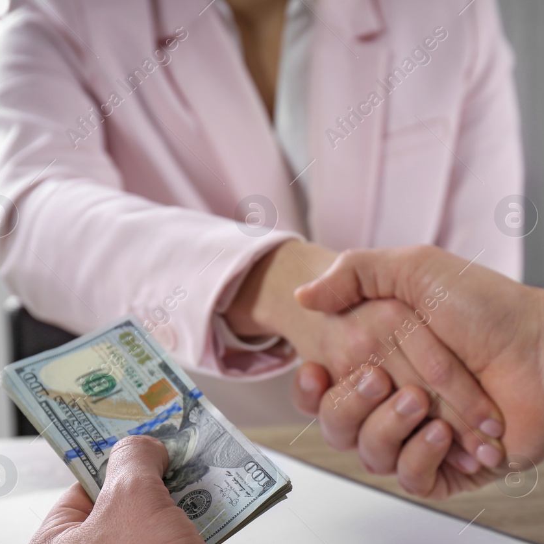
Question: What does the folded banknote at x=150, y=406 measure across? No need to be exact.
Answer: about 7 cm

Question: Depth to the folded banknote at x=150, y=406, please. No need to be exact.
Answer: about 64 cm

